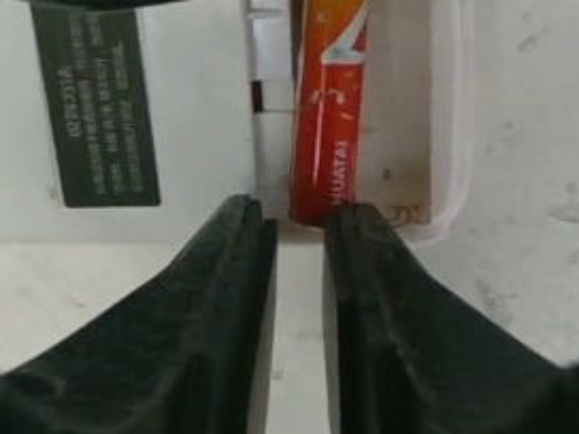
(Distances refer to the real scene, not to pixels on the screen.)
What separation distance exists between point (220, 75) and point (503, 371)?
0.267 ft

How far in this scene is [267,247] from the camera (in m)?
0.135

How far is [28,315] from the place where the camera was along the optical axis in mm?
192

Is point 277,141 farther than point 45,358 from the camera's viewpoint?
Yes

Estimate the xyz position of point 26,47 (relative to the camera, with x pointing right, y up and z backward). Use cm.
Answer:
(-4.3, 2.8, -15.2)

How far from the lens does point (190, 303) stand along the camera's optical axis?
99 mm

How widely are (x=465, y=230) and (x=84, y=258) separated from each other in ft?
0.242

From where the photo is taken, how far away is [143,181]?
15.6cm

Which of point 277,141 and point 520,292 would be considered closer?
point 277,141

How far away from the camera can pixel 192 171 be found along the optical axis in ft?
0.506

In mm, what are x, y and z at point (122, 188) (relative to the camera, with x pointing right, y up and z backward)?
(-28, 5, -157)

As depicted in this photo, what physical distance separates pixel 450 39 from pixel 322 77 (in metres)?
0.028

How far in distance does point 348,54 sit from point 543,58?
0.037m

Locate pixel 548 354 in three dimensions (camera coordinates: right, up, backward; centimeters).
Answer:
(5.0, -2.6, -18.1)

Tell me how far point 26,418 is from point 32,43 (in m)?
0.121

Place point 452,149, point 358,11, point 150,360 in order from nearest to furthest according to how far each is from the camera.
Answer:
1. point 150,360
2. point 358,11
3. point 452,149

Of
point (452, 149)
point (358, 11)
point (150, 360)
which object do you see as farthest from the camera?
point (452, 149)

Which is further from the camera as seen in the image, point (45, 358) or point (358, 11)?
point (358, 11)

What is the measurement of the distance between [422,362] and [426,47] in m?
0.086

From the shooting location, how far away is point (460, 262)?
0.573ft

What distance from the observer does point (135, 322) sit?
0.310 ft

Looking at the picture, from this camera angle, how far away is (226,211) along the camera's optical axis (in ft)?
0.443

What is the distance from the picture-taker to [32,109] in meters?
0.155
